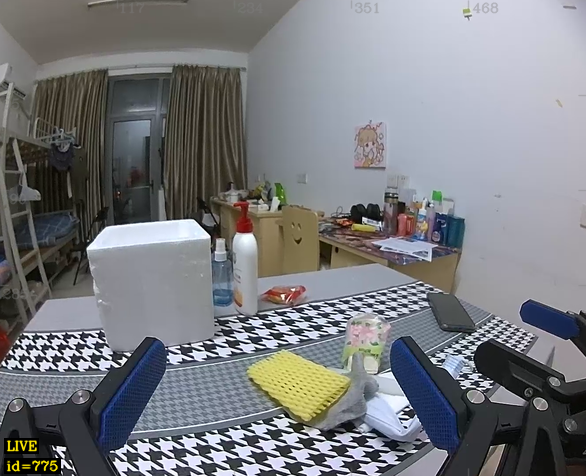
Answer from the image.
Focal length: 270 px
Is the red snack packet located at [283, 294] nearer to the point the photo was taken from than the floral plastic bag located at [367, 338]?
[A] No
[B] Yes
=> [A]
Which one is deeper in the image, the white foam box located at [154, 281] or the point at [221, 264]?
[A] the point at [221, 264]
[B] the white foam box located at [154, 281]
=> [A]
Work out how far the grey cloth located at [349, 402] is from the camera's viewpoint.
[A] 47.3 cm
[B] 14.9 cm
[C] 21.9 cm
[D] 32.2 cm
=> [C]
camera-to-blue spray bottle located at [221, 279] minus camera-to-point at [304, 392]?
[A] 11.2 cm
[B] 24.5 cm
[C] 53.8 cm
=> [B]
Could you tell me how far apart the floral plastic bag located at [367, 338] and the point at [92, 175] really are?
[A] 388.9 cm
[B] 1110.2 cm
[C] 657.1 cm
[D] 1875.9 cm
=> [A]
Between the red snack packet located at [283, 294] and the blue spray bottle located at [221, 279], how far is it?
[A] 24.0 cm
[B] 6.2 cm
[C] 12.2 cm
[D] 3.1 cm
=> [C]
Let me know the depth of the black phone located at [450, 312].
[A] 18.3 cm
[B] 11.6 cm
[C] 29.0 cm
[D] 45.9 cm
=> [D]
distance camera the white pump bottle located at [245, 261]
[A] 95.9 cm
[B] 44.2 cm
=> [B]
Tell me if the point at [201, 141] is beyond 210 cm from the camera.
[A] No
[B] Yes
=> [B]
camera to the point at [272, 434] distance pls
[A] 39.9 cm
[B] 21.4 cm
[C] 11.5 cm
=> [B]
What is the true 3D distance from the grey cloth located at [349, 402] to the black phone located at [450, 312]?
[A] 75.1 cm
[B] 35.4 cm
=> [B]
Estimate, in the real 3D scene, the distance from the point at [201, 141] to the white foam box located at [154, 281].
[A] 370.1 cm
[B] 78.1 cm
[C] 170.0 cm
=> [A]
